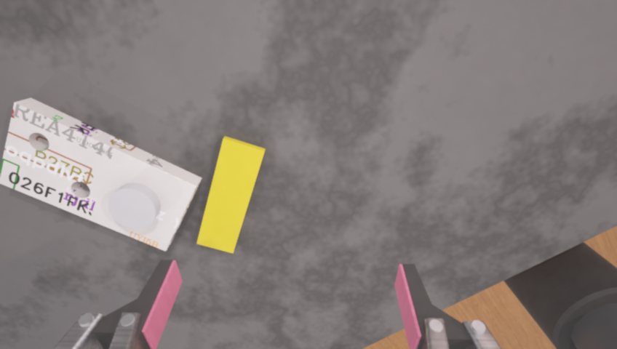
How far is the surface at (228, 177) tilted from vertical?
Around 90 degrees
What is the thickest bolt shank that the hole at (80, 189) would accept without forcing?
Around 1.3 centimetres
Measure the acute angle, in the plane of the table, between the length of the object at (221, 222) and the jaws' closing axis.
Around 72 degrees
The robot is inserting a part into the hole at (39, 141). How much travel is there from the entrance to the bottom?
Around 1.0 centimetres
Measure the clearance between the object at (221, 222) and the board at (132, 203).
Around 0.9 centimetres
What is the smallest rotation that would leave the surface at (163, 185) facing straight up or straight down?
Around 0 degrees
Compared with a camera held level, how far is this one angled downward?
Around 66 degrees
